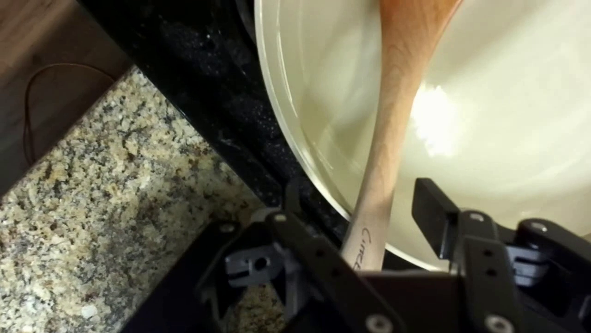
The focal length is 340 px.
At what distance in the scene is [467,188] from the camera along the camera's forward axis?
0.22 metres

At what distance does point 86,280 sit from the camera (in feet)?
1.04

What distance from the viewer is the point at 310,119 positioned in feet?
0.63

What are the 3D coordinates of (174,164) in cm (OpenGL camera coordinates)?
(-10.9, 0.3, -29.9)

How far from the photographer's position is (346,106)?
0.21 m

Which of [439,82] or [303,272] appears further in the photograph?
[439,82]

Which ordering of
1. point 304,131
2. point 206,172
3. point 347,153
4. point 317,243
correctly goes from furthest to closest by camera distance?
point 206,172, point 347,153, point 304,131, point 317,243

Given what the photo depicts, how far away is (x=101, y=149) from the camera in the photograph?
29.9 cm

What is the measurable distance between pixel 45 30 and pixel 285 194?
4.068 feet

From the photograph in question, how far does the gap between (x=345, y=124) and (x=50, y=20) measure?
1196 millimetres

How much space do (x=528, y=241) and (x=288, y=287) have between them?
0.269ft

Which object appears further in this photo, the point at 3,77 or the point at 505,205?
the point at 3,77

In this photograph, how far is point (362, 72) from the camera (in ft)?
0.70

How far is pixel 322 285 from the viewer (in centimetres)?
8.3

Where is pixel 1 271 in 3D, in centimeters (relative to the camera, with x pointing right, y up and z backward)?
(-27.9, -9.8, -31.9)

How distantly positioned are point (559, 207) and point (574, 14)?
0.12 metres

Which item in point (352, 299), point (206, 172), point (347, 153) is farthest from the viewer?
point (206, 172)

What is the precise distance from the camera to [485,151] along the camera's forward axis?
0.728 ft

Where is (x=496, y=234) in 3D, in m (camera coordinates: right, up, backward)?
(0.066, -0.022, -0.112)

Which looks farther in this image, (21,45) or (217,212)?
(21,45)

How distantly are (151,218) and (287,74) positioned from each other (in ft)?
0.67

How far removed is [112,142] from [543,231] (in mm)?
310

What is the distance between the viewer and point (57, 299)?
321mm
